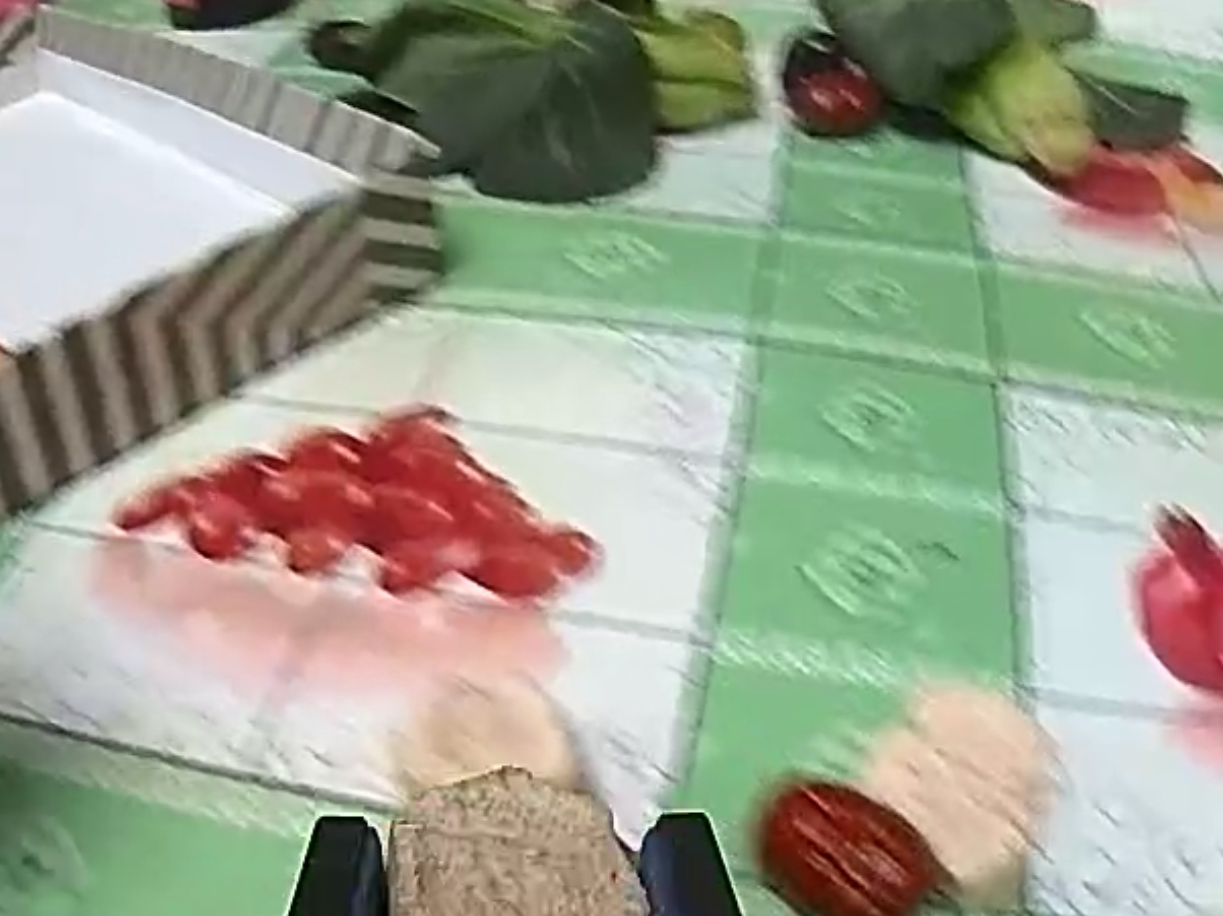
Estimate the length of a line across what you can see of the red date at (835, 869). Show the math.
True size ≈ 2.0 cm
Edge pixels: (799, 915), (887, 806)
Size in the image = √((887 - 799)² + (915 - 806)²) = 140 px
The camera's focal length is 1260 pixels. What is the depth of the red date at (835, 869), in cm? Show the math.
Distance from the camera = focal length × true size / size in the image = 1260 × 2.0 / 140 = 18.0 cm
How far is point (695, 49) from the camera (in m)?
0.364
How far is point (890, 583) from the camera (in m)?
0.225
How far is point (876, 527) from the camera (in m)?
0.237
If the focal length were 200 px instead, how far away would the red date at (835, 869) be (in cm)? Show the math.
Distance from the camera = focal length × true size / size in the image = 200 × 2.0 / 140 = 2.9 cm
